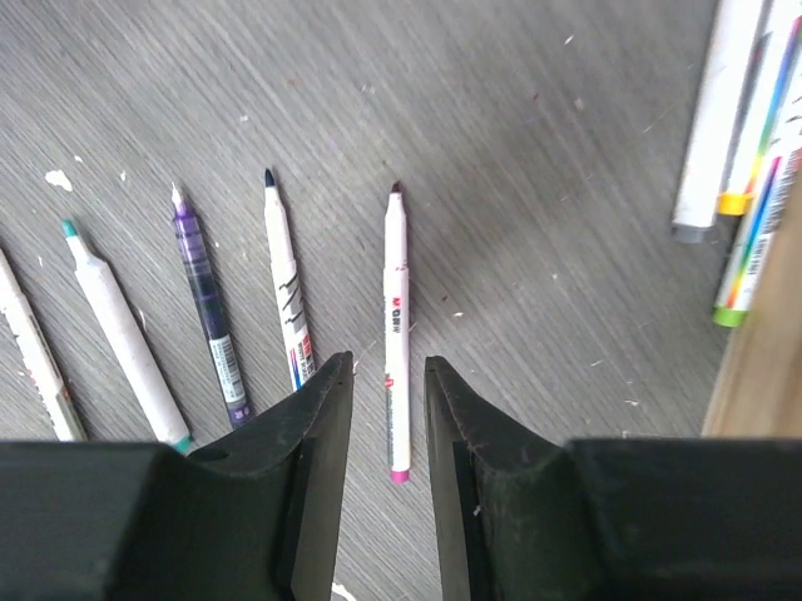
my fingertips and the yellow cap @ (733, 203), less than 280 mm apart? yep
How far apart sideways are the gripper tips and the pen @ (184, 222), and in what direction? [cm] That's 8.0 cm to the left.
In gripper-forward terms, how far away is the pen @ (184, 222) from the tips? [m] Around 0.066 m to go.
